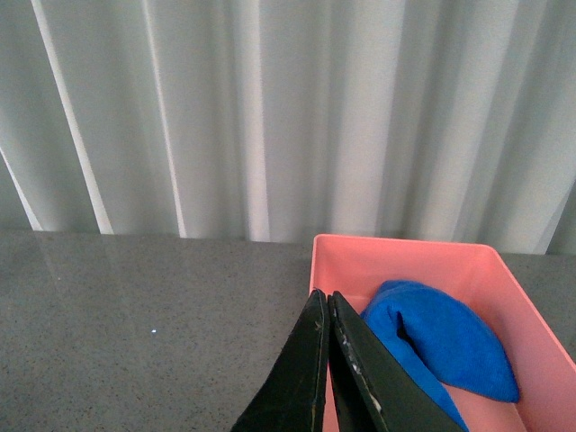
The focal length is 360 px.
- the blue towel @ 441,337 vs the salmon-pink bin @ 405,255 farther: The salmon-pink bin
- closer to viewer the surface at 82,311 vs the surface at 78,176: The surface at 82,311
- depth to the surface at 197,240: 0.692 meters
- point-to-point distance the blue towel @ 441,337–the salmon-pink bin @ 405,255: 0.137 meters
